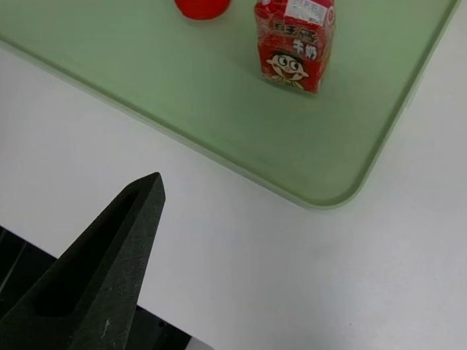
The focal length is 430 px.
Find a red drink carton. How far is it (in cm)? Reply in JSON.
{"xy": [295, 11], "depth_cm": 26.8}
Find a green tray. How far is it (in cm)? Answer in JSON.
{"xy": [87, 16], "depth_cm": 37.6}
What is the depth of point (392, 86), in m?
0.354
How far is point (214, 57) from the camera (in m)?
0.366
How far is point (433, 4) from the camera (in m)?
0.354
